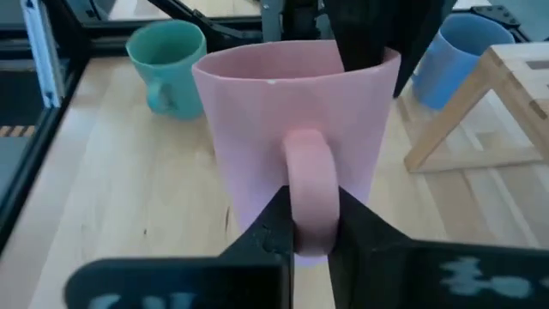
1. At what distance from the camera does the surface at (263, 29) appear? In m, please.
0.448
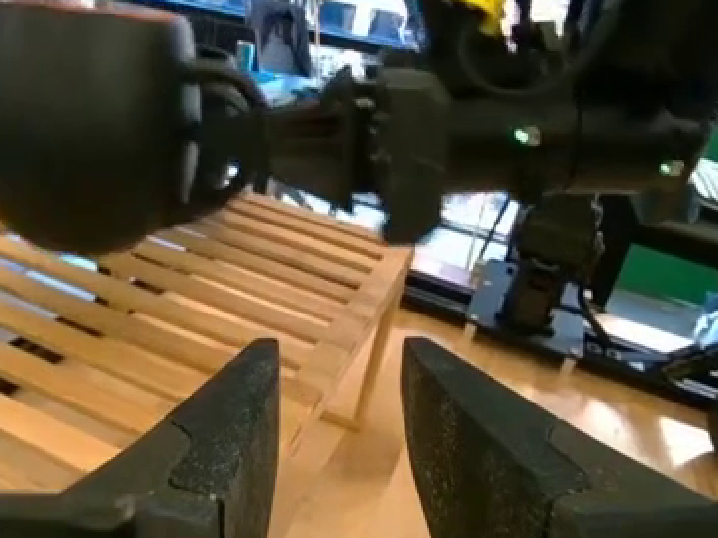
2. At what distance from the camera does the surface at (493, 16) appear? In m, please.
0.264
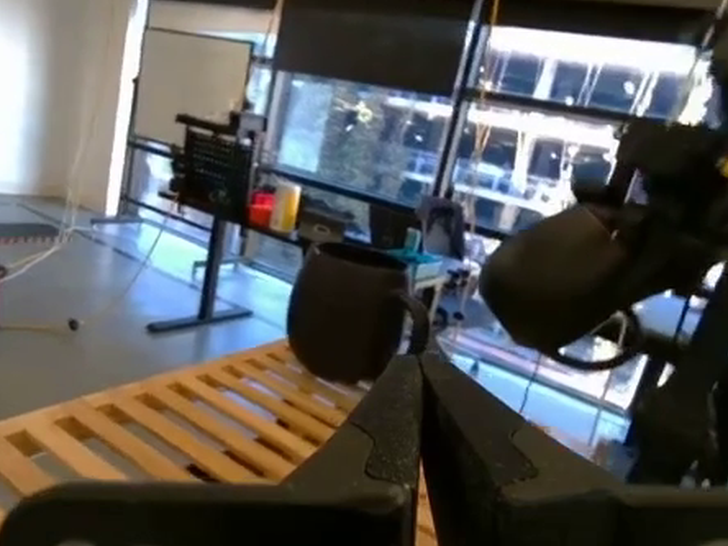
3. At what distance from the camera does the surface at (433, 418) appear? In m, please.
0.085
